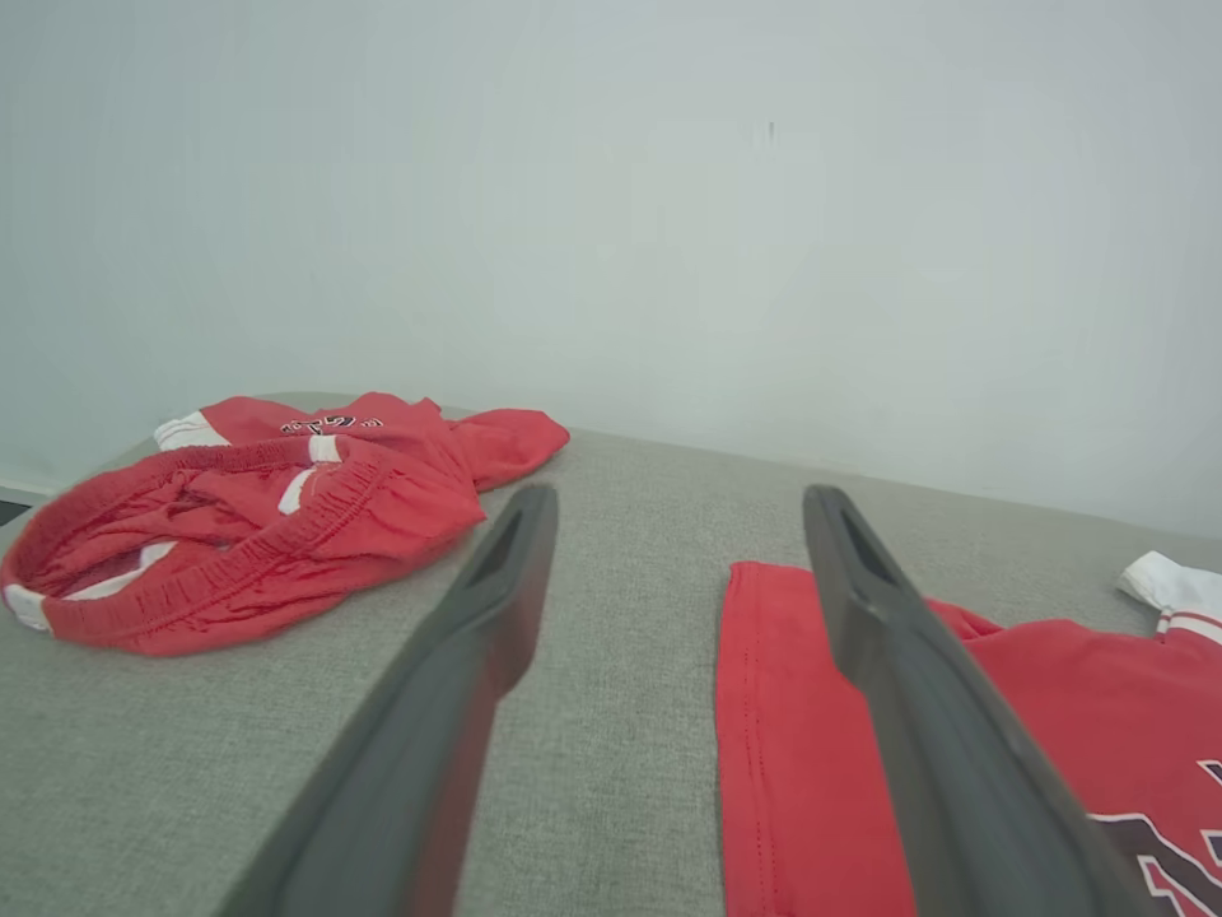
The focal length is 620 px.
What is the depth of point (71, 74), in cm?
53.5
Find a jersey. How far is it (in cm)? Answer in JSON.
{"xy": [1116, 713], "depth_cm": 28.6}
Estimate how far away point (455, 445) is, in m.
0.357
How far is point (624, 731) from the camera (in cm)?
24.1
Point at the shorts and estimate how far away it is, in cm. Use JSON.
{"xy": [251, 522], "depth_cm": 28.1}
